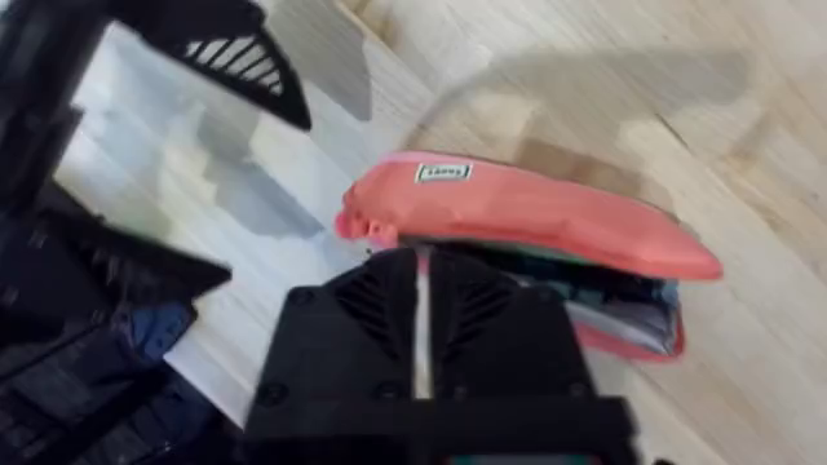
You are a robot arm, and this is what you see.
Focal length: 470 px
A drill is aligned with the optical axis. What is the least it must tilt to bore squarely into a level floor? 22°.
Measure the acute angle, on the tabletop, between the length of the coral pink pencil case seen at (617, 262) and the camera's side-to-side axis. 15°.
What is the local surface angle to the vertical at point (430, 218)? 25°.
